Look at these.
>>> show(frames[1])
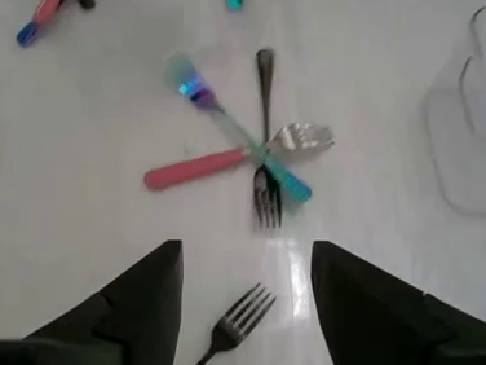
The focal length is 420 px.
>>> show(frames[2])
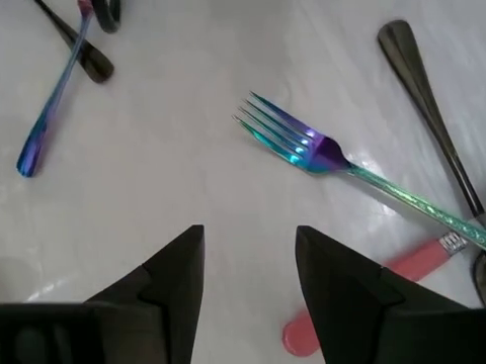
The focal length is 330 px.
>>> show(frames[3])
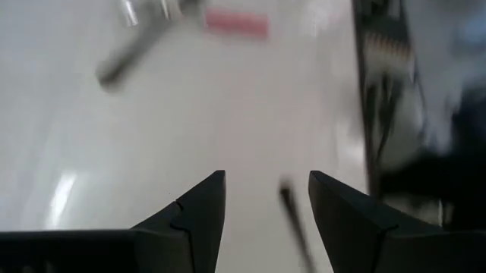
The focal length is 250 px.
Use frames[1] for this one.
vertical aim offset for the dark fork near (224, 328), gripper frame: 17.6 cm down
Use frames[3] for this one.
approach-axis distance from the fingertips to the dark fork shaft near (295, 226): 17.8 cm
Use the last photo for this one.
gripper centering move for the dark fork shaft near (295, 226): 5.7 cm right, 17.0 cm down
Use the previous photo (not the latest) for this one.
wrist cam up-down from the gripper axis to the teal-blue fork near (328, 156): 0.5 cm up
